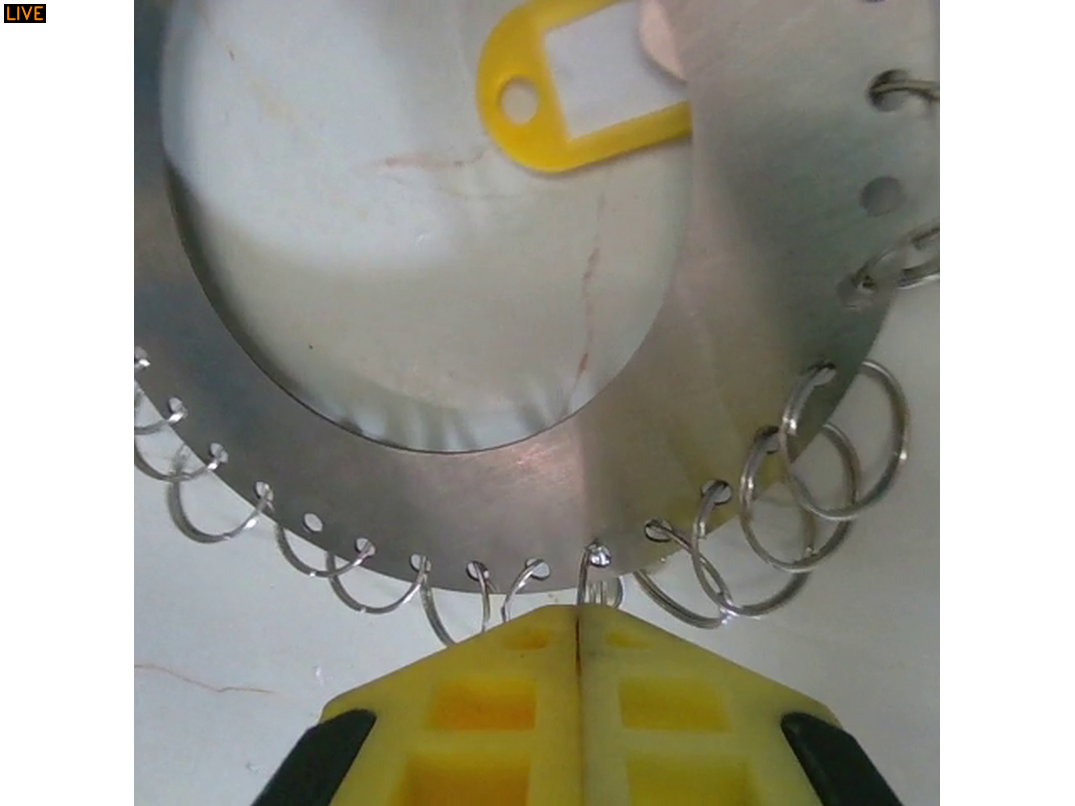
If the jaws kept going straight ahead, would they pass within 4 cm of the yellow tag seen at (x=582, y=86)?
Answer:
no
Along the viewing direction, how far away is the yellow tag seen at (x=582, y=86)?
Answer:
roughly 9.0 cm
